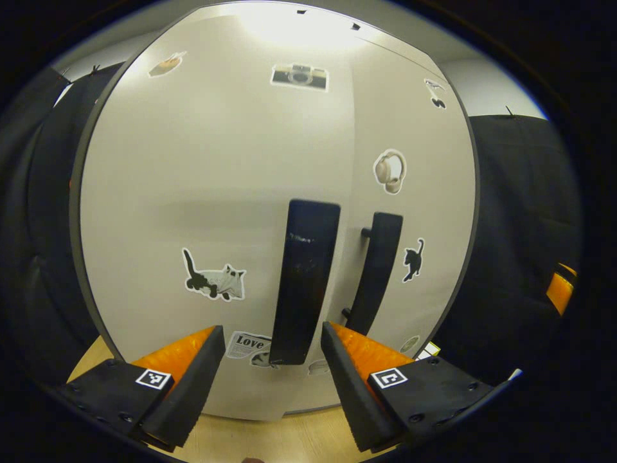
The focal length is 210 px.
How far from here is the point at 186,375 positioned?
63 mm

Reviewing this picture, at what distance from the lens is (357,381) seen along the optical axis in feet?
0.229

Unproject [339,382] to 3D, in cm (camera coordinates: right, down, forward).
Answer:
(2.2, 9.2, 8.2)

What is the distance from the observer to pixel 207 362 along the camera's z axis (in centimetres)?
8.9

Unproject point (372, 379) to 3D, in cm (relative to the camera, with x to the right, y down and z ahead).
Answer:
(3.2, 7.2, 6.5)

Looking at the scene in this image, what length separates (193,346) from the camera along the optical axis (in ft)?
0.310

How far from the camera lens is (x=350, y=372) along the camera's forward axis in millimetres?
79

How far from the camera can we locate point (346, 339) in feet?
0.390

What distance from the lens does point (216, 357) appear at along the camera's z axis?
109 mm

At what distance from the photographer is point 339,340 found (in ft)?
0.385

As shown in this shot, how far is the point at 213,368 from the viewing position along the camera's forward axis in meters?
0.098
